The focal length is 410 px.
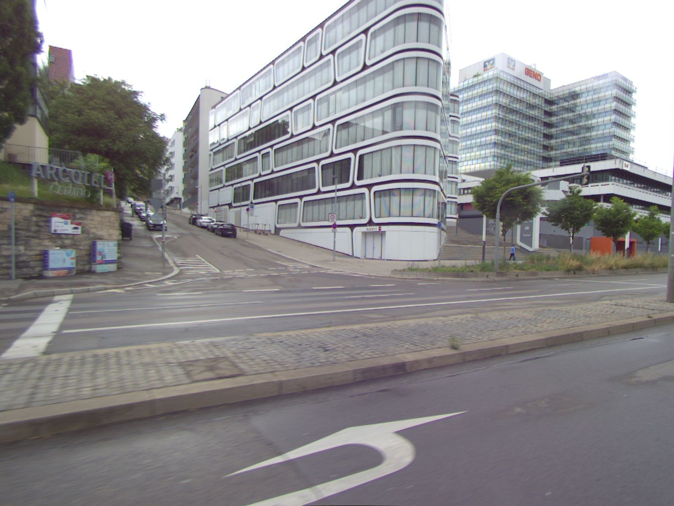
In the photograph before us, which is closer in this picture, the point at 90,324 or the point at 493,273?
the point at 90,324

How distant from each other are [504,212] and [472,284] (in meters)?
10.7

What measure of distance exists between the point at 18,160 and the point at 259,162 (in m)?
34.9

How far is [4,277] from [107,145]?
3063 cm

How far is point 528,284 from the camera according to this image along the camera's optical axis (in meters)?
17.9

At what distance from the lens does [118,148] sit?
43.2 meters

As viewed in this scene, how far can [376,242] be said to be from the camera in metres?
38.0

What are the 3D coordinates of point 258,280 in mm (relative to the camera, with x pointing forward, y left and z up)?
(17877, 3338, -1137)

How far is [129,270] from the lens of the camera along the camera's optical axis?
1926cm

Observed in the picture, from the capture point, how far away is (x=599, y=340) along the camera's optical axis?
7.07 m

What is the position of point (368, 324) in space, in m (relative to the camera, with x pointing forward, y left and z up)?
(7.09, -0.54, -1.19)

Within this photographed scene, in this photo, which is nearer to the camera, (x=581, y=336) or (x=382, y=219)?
(x=581, y=336)

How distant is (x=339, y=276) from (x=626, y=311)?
13.1m

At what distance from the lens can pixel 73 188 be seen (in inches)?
742

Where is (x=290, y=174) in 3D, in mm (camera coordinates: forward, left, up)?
(50927, 5612, 9148)

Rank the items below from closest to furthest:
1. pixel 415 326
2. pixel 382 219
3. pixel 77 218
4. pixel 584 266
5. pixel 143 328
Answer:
pixel 415 326
pixel 143 328
pixel 77 218
pixel 584 266
pixel 382 219

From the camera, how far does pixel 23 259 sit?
16.6m

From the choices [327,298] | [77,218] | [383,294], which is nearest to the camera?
[327,298]

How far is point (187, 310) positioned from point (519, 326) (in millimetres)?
7498

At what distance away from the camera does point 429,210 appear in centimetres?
3578

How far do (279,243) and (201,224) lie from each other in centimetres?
1990

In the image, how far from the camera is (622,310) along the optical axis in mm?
9035

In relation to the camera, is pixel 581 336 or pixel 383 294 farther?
pixel 383 294
